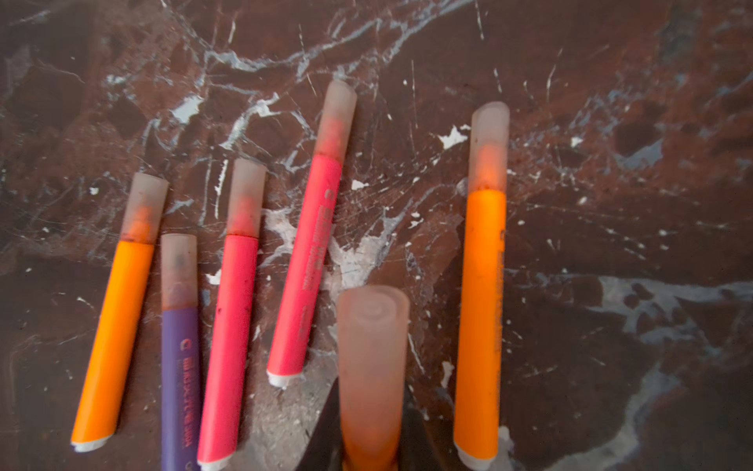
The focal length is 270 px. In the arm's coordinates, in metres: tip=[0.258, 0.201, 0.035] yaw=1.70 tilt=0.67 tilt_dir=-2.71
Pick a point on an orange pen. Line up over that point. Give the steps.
Orange pen: at (110, 338)
Going straight down, the gripper lands at: (377, 367)
Gap right in the image ≈ -0.137 m
Gap up in the image ≈ 0.009 m
Image right, in the arm's axes = (cos(yaw), sin(yaw)) = (cos(1.70), sin(1.70)) = (-0.129, 0.992)
Image up, in the arm's axes = (-sin(yaw), cos(yaw)) = (-0.992, -0.129)
Move = gap right × image right + gap up × image up = -0.137 × (-0.129, 0.992) + 0.009 × (-0.992, -0.129) = (0.009, -0.137) m
Goal = tip + move = (0.258, 0.201) + (0.009, -0.137) = (0.267, 0.064) m
Length of the move = √(0.009² + (-0.137)²) = 0.137 m
Lined up before the move (within 0.02 m)? 0.137 ≥ 0.02, so no
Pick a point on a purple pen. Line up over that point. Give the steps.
Purple pen: at (180, 379)
Going straight down, the gripper lands at: (377, 367)
Gap right in the image ≈ -0.093 m
Gap up in the image ≈ -0.007 m
Image right, in the arm's axes = (cos(yaw), sin(yaw)) = (cos(1.70), sin(1.70)) = (-0.129, 0.992)
Image up, in the arm's axes = (-sin(yaw), cos(yaw)) = (-0.992, -0.129)
Move = gap right × image right + gap up × image up = -0.093 × (-0.129, 0.992) + (-0.007) × (-0.992, -0.129) = (0.019, -0.091) m
Goal = tip + move = (0.258, 0.201) + (0.019, -0.091) = (0.277, 0.110) m
Length of the move = √(0.019² + (-0.091)²) = 0.093 m
Lined up before the move (within 0.02 m)? 0.093 ≥ 0.02, so no
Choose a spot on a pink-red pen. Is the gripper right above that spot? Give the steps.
Pink-red pen: at (228, 342)
Going straight down, the gripper lands at: (377, 367)
Gap right in the image ≈ -0.067 m
Gap up in the image ≈ 0.010 m
Image right, in the arm's axes = (cos(yaw), sin(yaw)) = (cos(1.70), sin(1.70)) = (-0.129, 0.992)
Image up, in the arm's axes = (-sin(yaw), cos(yaw)) = (-0.992, -0.129)
Move = gap right × image right + gap up × image up = -0.067 × (-0.129, 0.992) + 0.010 × (-0.992, -0.129) = (-0.001, -0.068) m
Goal = tip + move = (0.258, 0.201) + (-0.001, -0.068) = (0.257, 0.133) m
Length of the move = √((-0.001)² + (-0.068)²) = 0.068 m
Lined up (within 0.02 m)? 0.068 ≥ 0.02, so no
